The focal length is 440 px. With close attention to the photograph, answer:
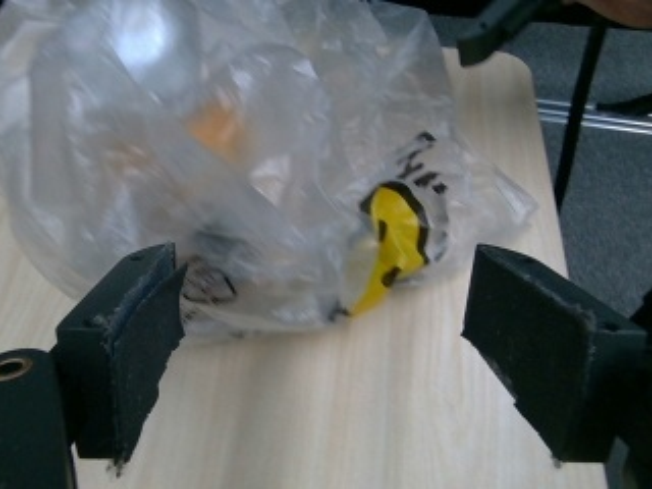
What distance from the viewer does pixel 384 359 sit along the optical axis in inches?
9.74

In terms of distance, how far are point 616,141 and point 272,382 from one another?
1316 mm

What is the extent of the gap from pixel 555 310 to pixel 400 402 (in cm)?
17.6

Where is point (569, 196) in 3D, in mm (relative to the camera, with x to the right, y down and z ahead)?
(587, -116, 1127)

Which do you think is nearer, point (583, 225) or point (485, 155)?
point (485, 155)

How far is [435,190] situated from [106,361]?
0.691ft

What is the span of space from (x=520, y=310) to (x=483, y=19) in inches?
6.75

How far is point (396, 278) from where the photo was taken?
0.749 ft

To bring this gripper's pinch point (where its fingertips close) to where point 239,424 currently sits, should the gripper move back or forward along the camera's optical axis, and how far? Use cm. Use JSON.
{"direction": "forward", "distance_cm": 11.1}

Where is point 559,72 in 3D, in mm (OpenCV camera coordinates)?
(689, -513, 1378)

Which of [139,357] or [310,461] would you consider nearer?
[139,357]

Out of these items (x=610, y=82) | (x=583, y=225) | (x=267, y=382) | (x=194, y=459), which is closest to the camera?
(x=194, y=459)

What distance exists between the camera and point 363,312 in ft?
0.85

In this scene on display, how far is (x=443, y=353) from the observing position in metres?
0.25

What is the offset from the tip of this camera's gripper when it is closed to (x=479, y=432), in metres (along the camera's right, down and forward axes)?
(0.078, 0.088, 0.118)

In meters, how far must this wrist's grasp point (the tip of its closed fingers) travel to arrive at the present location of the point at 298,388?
0.14

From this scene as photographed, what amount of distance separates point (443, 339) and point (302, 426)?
0.303ft

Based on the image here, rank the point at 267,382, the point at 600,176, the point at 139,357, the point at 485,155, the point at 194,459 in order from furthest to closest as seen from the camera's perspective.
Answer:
the point at 600,176 > the point at 485,155 > the point at 267,382 > the point at 194,459 > the point at 139,357

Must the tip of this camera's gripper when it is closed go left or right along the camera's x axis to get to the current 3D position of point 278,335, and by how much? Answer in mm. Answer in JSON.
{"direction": "left", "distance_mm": 27}

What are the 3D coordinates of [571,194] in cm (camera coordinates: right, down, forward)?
(59.3, -12.1, 113.0)

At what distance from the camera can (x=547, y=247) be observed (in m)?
0.29

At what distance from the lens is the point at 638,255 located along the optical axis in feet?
3.42

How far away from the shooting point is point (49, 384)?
5.8 cm

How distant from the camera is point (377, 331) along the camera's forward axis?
0.26m

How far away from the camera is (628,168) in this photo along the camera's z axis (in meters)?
1.18

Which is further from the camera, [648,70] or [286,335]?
[648,70]
